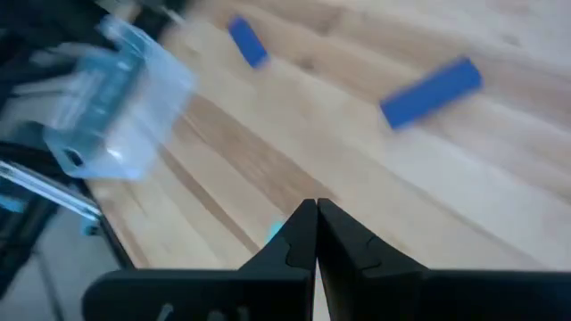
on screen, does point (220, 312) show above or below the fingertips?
Below.
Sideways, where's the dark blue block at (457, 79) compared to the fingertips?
Right: 12.2 cm.
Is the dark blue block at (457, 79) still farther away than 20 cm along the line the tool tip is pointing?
No.
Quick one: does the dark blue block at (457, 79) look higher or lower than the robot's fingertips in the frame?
Higher.
